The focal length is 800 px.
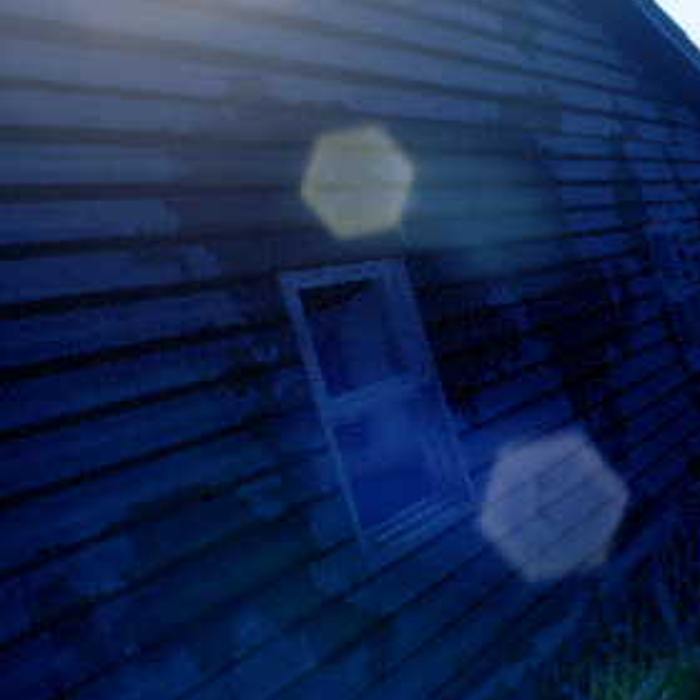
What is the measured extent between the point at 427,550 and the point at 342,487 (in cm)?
72

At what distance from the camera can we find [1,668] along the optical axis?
291 centimetres

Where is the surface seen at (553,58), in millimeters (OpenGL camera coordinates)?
(1927, 2740, -7260)

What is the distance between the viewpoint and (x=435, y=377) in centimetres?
489

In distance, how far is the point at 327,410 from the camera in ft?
13.8

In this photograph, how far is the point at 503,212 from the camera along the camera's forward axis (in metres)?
5.95

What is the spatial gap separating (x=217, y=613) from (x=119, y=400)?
99 centimetres

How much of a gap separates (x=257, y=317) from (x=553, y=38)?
4.97 metres

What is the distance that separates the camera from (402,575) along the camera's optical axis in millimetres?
4316

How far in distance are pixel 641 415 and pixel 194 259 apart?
448cm

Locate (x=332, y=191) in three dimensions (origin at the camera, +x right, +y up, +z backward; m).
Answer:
(-0.08, 0.92, -4.66)

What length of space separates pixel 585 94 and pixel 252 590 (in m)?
6.00

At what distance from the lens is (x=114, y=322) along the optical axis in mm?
3504

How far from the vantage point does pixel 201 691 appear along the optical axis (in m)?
3.39

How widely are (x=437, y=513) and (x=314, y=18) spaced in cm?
308

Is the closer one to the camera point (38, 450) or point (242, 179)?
point (38, 450)

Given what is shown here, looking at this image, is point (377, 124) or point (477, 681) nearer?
point (477, 681)

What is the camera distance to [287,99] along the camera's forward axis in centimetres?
458

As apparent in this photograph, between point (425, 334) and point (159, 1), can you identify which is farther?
point (425, 334)

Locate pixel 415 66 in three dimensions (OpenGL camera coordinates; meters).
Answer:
(0.48, 2.01, -5.58)

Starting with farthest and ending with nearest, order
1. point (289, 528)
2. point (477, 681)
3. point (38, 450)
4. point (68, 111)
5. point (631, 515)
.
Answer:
point (631, 515)
point (477, 681)
point (289, 528)
point (68, 111)
point (38, 450)

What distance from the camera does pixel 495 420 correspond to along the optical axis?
5.24m

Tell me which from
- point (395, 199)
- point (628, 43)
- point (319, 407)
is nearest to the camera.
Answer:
point (319, 407)
